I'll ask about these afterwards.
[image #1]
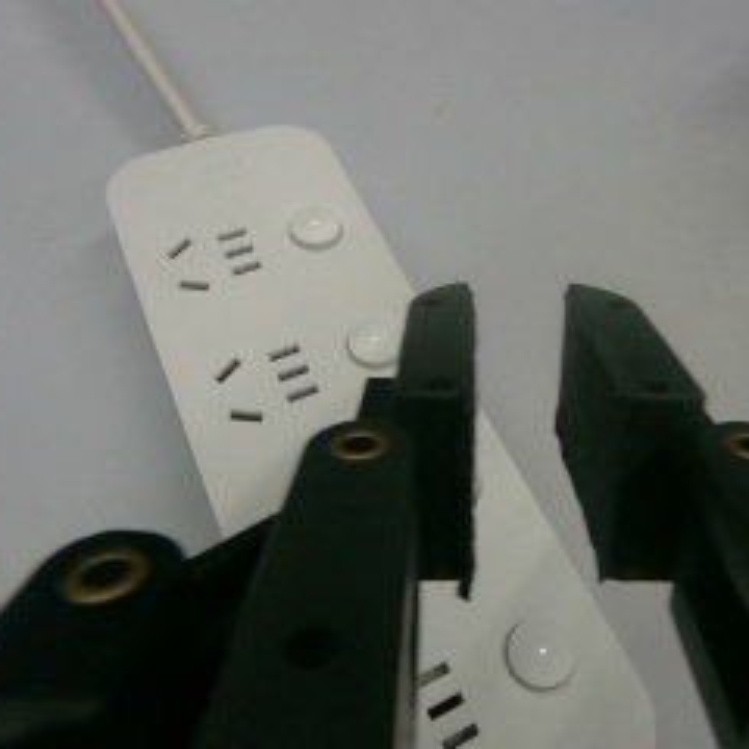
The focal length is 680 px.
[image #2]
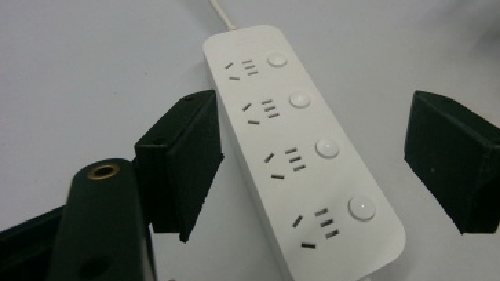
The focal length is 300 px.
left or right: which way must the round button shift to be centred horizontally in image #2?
left

